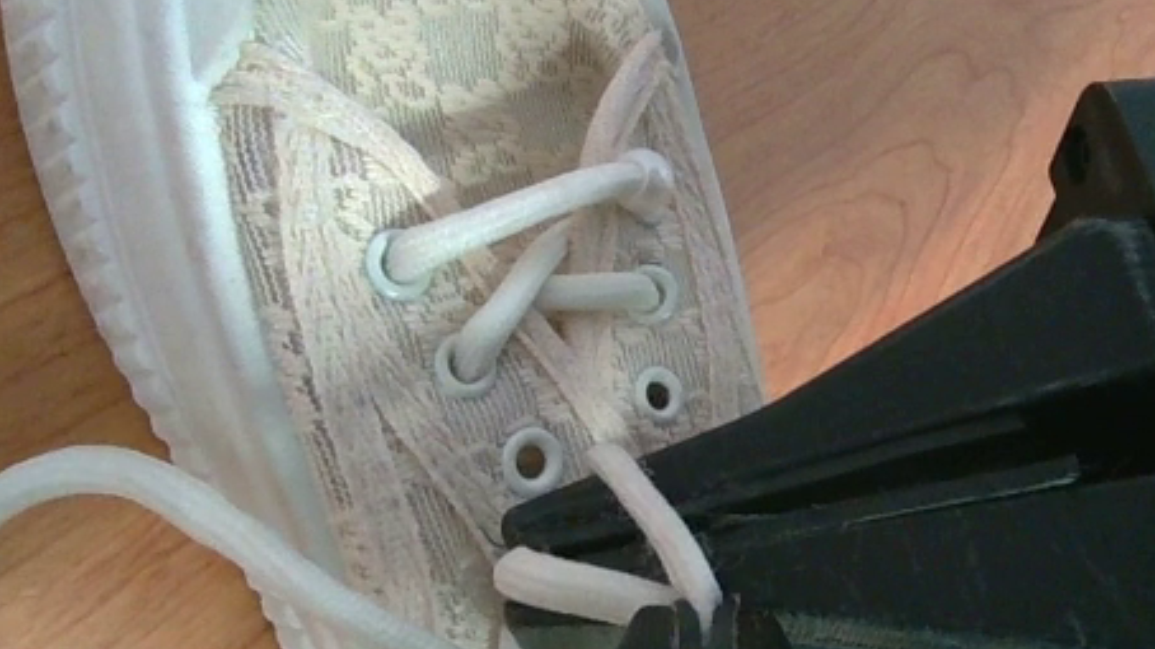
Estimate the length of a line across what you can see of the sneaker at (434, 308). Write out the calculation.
Physical size ≈ 9.7 cm
Edges: (71, 256), (753, 354)
Apparent size = √((753 - 71)² + (354 - 256)²) = 689 px
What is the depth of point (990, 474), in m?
0.095
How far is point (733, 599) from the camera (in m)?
0.093
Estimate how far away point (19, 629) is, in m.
0.130
